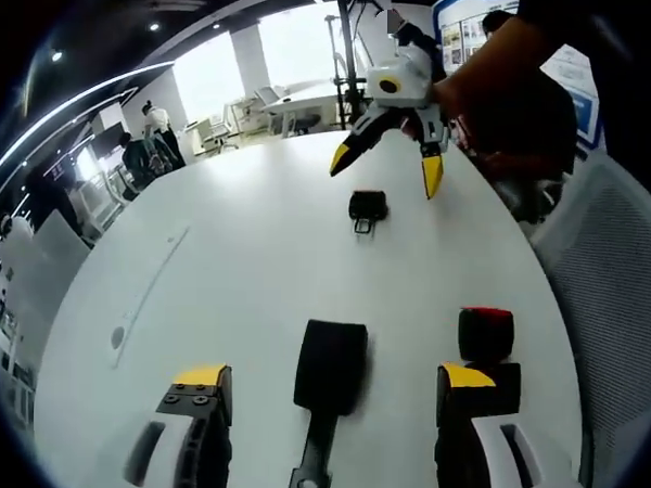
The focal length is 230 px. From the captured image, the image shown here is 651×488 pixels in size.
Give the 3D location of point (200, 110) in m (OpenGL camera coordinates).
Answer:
(-2.787, 3.023, -3.927)

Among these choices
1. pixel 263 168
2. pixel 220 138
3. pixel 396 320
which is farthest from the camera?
pixel 220 138

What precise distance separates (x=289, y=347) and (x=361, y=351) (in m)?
0.073

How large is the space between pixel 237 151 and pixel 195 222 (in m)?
0.434

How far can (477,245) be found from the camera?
0.244 metres

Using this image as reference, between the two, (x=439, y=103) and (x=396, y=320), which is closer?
(x=396, y=320)

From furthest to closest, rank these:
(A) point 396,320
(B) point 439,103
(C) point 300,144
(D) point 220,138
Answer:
(D) point 220,138 → (C) point 300,144 → (B) point 439,103 → (A) point 396,320

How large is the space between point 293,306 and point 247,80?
16.493 ft

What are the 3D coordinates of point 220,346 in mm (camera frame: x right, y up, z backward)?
(-111, -106, -207)

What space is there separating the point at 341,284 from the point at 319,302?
3.0 centimetres

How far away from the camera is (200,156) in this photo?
3.849 m

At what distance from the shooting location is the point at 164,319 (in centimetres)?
24.3

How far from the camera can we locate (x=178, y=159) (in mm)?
2647

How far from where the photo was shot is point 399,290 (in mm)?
222

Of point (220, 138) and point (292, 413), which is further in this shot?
point (220, 138)

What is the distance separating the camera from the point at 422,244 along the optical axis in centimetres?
26.2

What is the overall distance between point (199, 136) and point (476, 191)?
16.304 feet

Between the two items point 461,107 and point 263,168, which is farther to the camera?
point 263,168

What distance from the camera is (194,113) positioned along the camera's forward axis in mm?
3960

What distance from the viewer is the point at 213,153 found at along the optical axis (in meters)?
3.775

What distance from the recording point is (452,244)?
0.832 ft

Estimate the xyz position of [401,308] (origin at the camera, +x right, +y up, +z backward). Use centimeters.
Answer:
(7.4, -6.2, -20.7)
